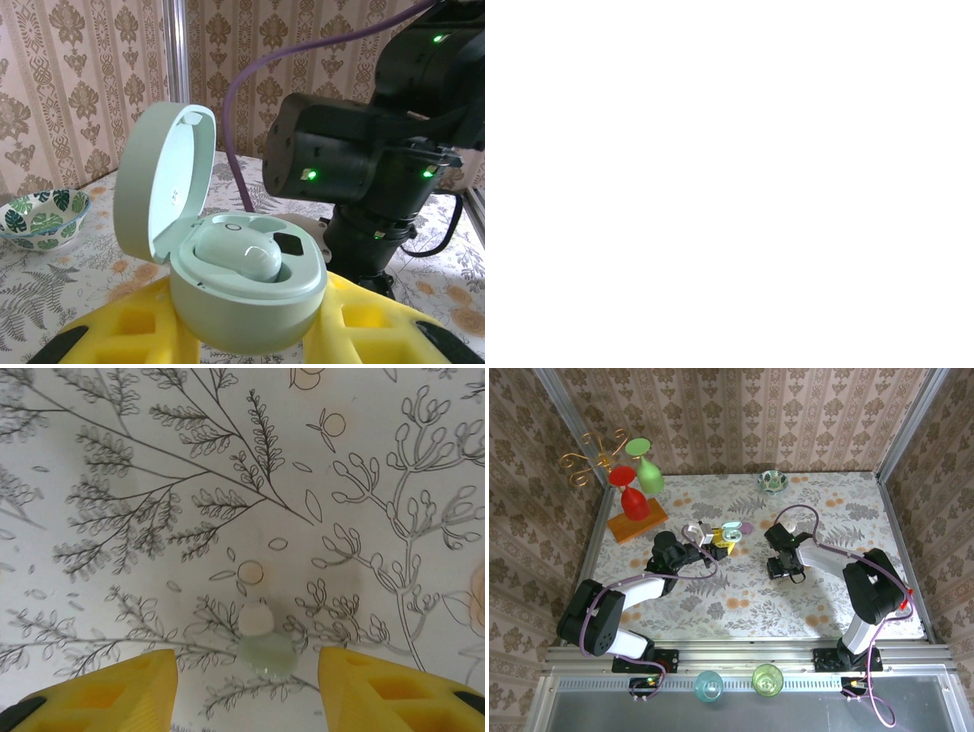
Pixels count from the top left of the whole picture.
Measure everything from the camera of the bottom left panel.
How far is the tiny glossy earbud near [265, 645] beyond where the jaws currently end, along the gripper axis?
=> 0.6 centimetres.
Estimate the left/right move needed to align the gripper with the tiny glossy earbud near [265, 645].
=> 0.6 centimetres right.
